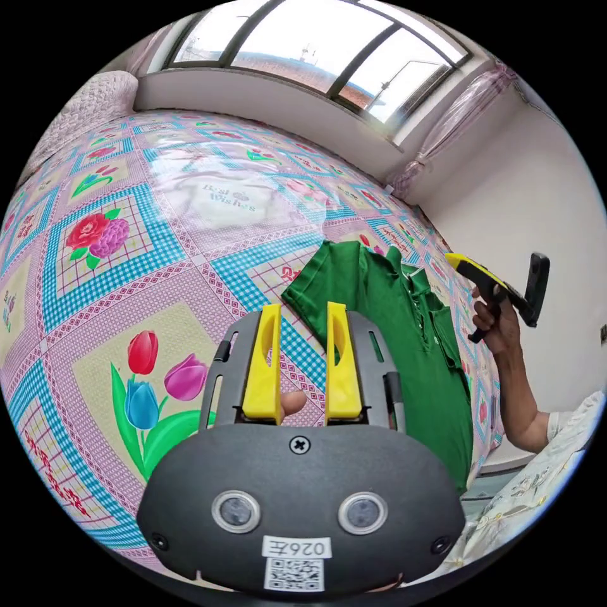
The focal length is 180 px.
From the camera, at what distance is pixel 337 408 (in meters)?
0.06

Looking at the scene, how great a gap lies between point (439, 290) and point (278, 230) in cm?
85.6

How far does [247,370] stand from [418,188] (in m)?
2.30

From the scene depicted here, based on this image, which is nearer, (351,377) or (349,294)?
(351,377)

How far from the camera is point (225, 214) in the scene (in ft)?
1.12

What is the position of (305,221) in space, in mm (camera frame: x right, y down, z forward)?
(-2, -243, 458)

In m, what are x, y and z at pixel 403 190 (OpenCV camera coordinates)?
(1.028, -1.266, 1.470)

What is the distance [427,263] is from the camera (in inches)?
33.86

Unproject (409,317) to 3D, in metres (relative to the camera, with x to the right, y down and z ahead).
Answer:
(0.301, 0.020, 0.472)

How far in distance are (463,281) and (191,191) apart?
6.453 ft

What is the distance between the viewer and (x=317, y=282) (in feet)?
1.19

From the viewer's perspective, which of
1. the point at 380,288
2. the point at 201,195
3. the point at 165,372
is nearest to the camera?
the point at 165,372

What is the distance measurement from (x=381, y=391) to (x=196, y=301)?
0.866ft

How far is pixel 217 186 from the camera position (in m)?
0.37

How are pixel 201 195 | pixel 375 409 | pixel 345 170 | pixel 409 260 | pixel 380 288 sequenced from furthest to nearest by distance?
pixel 345 170 → pixel 409 260 → pixel 380 288 → pixel 201 195 → pixel 375 409

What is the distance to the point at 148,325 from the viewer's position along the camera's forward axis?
188 millimetres

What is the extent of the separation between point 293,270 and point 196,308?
0.633 ft

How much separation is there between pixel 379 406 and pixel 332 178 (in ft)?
3.46

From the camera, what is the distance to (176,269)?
9.50 inches

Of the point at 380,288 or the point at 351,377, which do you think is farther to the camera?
the point at 380,288

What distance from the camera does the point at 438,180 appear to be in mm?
1320

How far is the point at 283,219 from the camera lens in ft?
1.37
